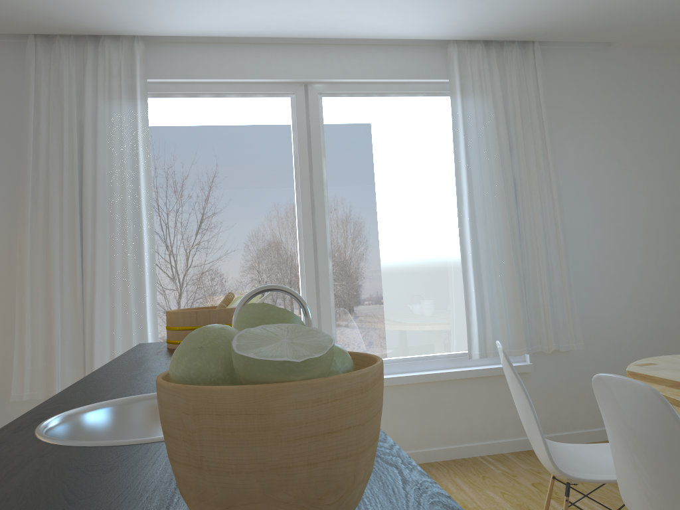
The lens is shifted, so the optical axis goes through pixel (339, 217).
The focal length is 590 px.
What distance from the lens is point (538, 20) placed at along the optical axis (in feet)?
12.1

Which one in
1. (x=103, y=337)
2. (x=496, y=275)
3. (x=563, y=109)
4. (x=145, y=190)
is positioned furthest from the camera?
(x=563, y=109)

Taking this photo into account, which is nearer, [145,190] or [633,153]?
[145,190]

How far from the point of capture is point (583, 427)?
387cm

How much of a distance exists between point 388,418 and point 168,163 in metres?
2.10

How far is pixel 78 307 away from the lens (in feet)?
10.9

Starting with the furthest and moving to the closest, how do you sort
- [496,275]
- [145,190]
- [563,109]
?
[563,109]
[496,275]
[145,190]

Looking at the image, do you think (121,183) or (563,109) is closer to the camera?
(121,183)

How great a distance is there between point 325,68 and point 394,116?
0.57 metres

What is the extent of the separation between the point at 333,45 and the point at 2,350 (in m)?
2.70

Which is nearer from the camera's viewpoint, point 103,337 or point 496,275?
point 103,337

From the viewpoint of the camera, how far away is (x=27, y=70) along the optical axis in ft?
11.3

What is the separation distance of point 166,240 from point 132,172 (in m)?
0.46

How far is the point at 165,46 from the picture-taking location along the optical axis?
144 inches

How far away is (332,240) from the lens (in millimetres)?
3809

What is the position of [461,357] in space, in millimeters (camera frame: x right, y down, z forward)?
(792, 913, 3841)

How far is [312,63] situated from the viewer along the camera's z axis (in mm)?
3825

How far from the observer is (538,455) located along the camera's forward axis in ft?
6.71

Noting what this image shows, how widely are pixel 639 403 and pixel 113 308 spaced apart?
2810 millimetres

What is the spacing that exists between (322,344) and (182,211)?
3.33 m

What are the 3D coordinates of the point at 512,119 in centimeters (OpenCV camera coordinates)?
(116, -66, 395)

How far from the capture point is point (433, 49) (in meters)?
3.99

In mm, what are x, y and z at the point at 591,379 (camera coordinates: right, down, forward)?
(1675, 1077, 3918)
